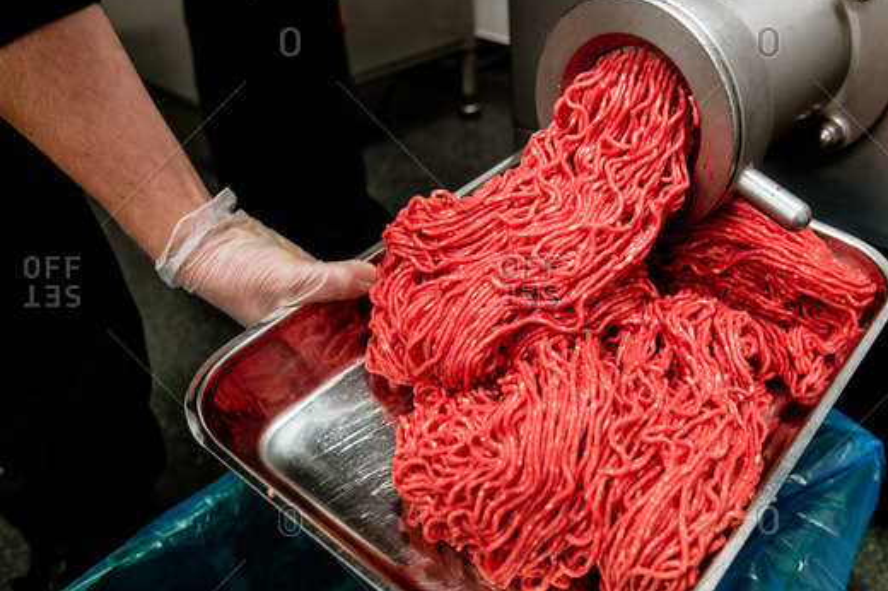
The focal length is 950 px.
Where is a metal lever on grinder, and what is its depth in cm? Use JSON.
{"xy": [774, 200], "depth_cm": 59.4}
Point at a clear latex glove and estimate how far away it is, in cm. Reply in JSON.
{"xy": [251, 265], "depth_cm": 70.1}
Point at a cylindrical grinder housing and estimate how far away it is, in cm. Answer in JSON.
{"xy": [721, 57], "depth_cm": 55.6}
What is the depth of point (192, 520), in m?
0.743
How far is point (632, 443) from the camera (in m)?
0.612
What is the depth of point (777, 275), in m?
0.695
